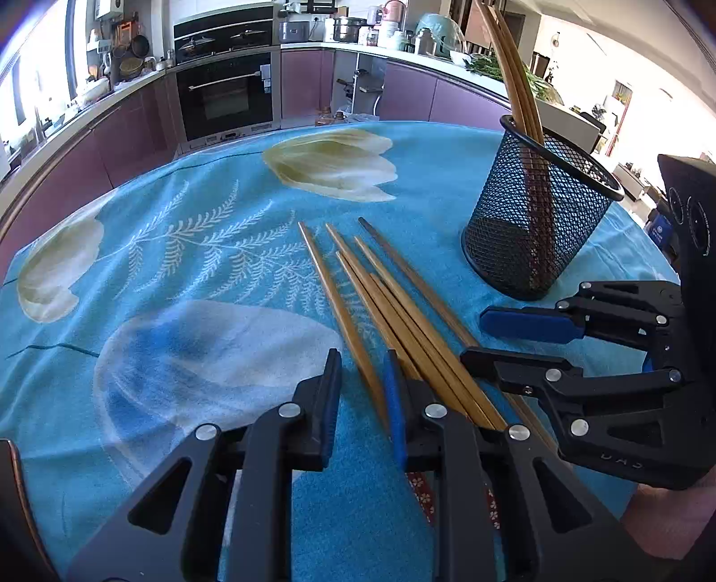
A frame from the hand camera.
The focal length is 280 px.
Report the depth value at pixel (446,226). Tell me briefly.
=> Somewhere near 20.2 cm.
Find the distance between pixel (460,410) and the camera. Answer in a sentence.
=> Its depth is about 11.3 cm.
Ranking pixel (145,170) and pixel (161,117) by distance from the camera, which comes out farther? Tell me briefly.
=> Looks like pixel (161,117).
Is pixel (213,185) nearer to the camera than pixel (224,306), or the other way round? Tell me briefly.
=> Looks like pixel (224,306).
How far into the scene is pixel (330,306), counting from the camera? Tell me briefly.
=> Maybe 14.8 cm.
